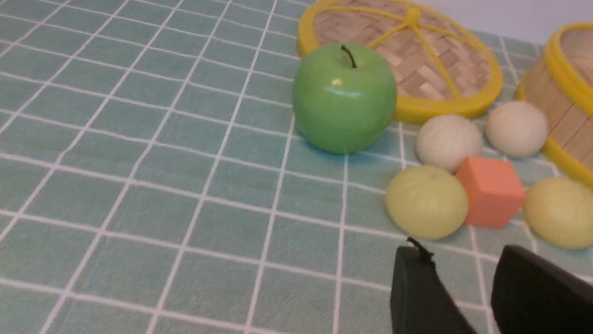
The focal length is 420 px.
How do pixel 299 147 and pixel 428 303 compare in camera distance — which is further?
pixel 299 147

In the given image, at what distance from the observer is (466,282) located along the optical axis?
27.2 centimetres

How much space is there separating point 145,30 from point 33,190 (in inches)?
8.16

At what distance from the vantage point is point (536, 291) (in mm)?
96

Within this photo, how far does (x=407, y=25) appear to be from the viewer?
0.425 meters

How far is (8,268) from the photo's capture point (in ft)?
0.713

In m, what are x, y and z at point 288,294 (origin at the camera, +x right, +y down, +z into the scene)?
(-0.006, 0.070, 0.241)

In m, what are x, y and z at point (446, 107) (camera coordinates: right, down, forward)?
(0.132, -0.058, 0.377)

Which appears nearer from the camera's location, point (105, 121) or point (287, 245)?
point (287, 245)

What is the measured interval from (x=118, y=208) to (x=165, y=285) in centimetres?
6.0

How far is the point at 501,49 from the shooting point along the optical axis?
52.3 centimetres

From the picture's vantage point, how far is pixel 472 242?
29.7 centimetres

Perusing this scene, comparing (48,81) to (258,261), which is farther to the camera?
(48,81)

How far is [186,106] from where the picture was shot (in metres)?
0.336

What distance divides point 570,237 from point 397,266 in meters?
0.250

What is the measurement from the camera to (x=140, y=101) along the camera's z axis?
330mm

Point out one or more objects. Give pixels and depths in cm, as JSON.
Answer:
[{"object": "buns", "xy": [425, 202], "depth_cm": 26.8}]

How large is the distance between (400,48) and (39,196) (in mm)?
326
